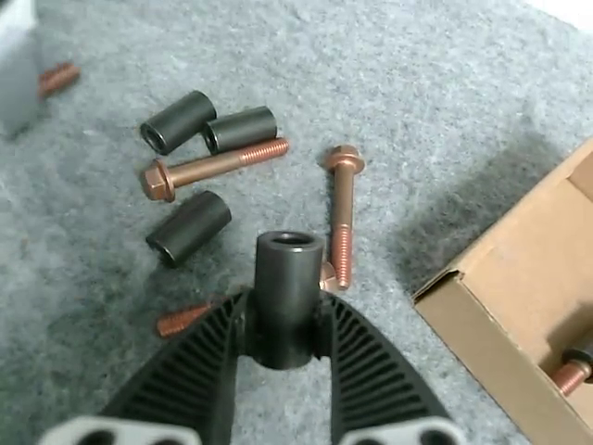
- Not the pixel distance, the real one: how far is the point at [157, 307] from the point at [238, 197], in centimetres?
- 6.1 centimetres
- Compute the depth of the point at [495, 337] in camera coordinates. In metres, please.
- About 0.157 metres from the camera.
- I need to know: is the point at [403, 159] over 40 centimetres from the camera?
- Nope
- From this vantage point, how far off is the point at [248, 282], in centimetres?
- Estimated at 17.8 centimetres.
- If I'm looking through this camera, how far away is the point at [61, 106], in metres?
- I'd say 0.198 metres.
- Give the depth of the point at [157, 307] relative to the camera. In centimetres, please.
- About 16.4 centimetres from the camera.
